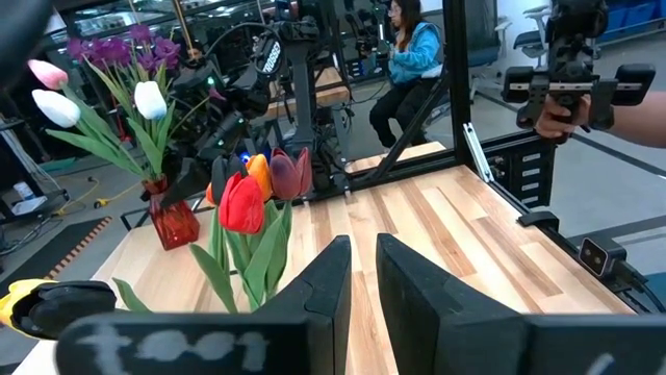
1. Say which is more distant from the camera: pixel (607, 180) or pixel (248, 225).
Pixel (607, 180)
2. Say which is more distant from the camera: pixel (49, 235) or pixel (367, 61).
Pixel (49, 235)
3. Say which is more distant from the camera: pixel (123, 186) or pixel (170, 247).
Pixel (123, 186)
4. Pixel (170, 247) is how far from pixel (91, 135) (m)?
0.19 m
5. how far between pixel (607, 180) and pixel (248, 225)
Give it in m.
2.62 m
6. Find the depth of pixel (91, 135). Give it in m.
0.44 m
